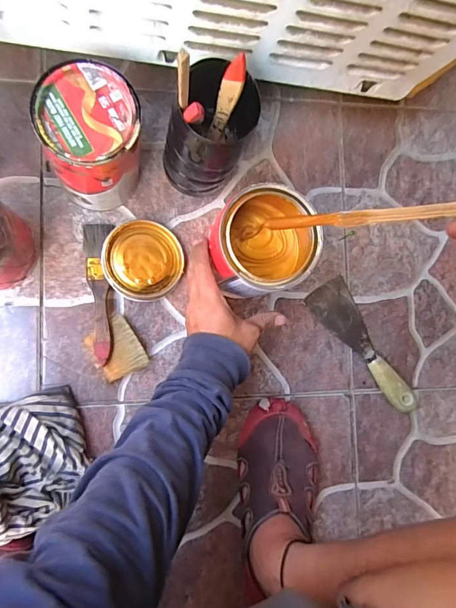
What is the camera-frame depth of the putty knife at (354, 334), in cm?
50.9
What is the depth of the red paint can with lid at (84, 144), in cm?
41.7
